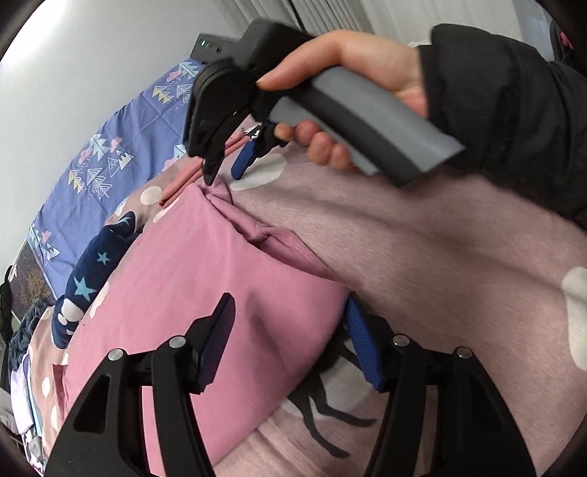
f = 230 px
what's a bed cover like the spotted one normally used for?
It's used to cover a bed and keep it clean or warm.
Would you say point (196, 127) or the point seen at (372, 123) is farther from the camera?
point (196, 127)
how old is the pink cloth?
Can't tell from the photo.
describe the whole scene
A wrist or gripper camera looks over a bed-like surface with a brownish-pink spotted cover, and black jaws at the bottom edge are at a piece of pink fabric. A person in a dark sleeve reaches in from the right holding a black and grey handheld gripper device. More folded or bunched fabrics, including blue patterned ones, are on the left.
